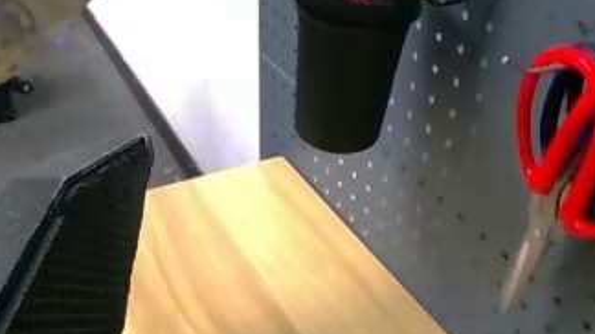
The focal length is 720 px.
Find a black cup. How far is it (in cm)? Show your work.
Position in the image: (349, 66)
Endpoints: (300, 52), (401, 52)
Span in pixels = 401 − 300 = 101 px
Real span ≈ 6.5 cm
Distance from the camera = focal length × real span / span in pixels = 720 × 6.5 / 101 = 46.3 cm
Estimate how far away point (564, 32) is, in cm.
40.3
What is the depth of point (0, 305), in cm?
6.3
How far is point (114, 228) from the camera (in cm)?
8.7
